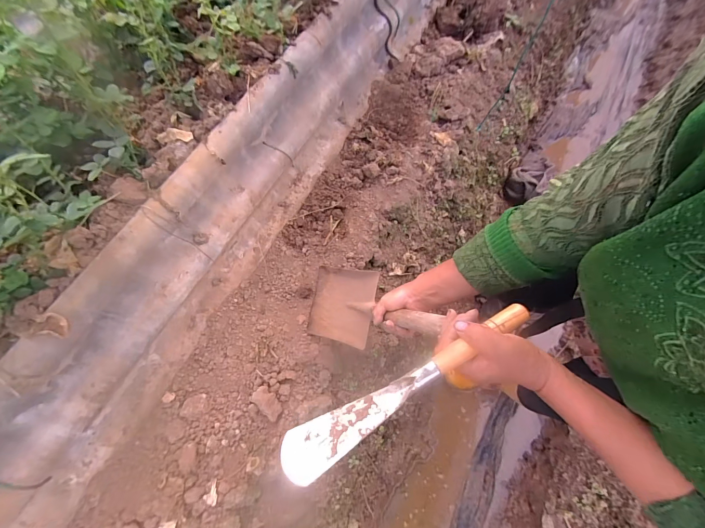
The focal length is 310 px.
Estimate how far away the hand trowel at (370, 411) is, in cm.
32.6
